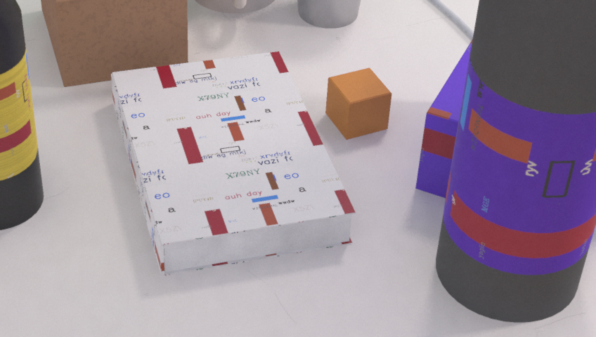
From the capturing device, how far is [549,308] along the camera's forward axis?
2.312ft

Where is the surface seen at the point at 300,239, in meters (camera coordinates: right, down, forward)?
(0.002, 0.044, 0.738)

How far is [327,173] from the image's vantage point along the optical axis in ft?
2.496

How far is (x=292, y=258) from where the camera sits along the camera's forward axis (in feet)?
2.424

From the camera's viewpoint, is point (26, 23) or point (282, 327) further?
point (26, 23)

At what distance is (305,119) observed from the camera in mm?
803

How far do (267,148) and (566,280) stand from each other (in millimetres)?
209

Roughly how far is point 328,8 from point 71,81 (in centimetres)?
20.5

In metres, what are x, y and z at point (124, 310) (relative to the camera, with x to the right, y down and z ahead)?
(-0.101, 0.083, 0.699)

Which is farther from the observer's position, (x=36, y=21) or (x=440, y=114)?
(x=36, y=21)

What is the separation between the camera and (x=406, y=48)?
0.919 m

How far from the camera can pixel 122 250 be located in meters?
0.737

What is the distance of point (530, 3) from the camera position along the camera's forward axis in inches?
22.62

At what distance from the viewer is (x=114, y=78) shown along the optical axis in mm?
828

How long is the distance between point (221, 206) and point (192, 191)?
2.2 cm

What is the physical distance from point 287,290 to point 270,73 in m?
0.187

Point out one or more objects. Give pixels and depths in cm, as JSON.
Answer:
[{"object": "cube", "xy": [358, 103], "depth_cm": 81.2}]

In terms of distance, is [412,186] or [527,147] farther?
[412,186]
